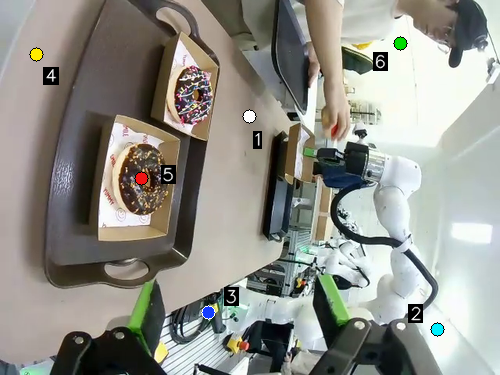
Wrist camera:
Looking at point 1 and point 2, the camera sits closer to point 1.
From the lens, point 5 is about 335 millimetres away.
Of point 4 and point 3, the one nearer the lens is point 4.
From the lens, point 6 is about 4000 millimetres away.
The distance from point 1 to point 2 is 3346 millimetres.
